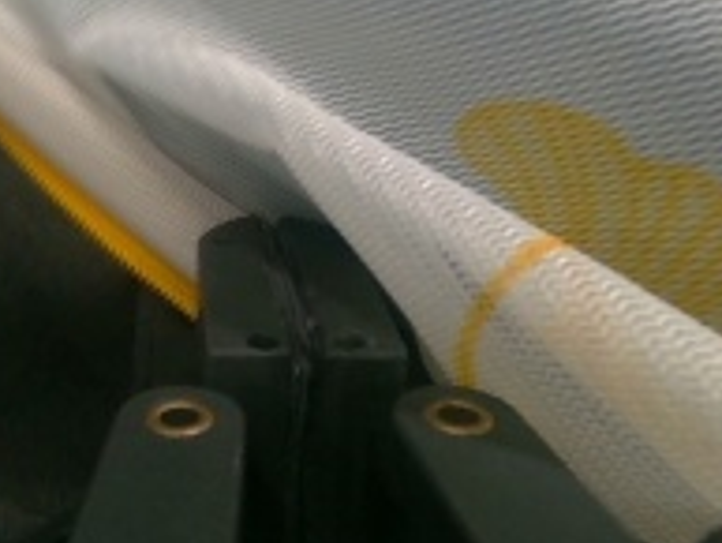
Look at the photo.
- What's the camera depth reading for the spot at (544,61)?
a: 10cm
b: 18cm
c: 5cm
- a: 10cm
- what depth is the spot at (319,466) at
a: 8cm
b: 4cm
c: 18cm
d: 2cm
- a: 8cm
- Work out how far the spot at (652,249) is from the camera's viewpoint.
a: 6cm
b: 10cm
- b: 10cm
